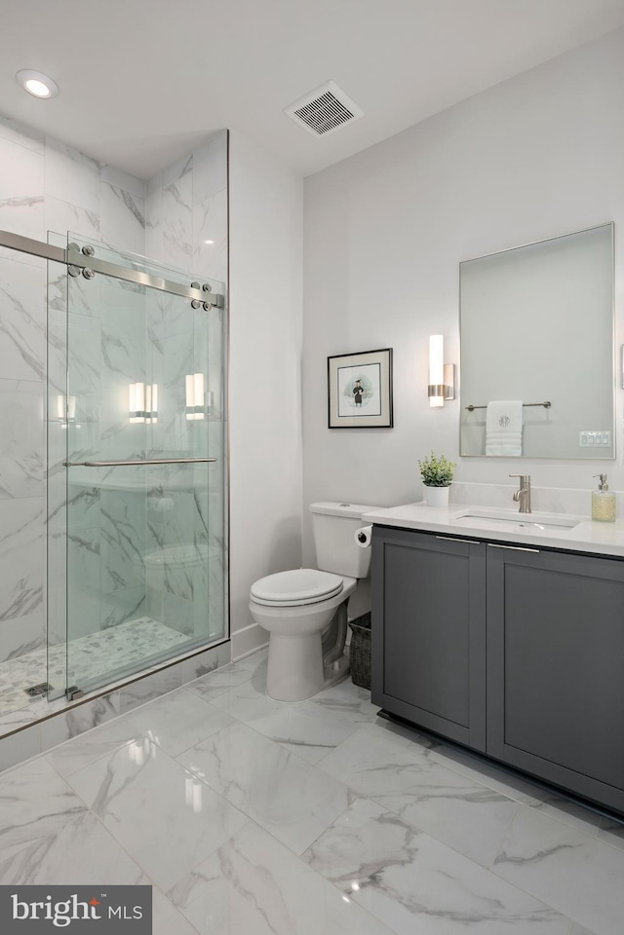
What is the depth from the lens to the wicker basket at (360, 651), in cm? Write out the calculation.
Edges: (362, 614), (362, 688)
Physical size parallel to the image plane ≈ 34.5 cm
Size in the image = 688 - 614 = 74 px
Focal length ≈ 490 px
Depth = focal length * physical size / size in the image = 490 * 34.5 / 74 = 228.4 cm
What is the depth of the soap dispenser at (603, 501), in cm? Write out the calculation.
Edges: (604, 473), (602, 522)
Physical size parallel to the image plane ≈ 18.1 cm
Size in the image = sqrt((604 - 602)^2 + (522 - 473)^2) = 49 px
Depth = focal length * physical size / size in the image = 490 * 18.1 / 49 = 181.0 cm
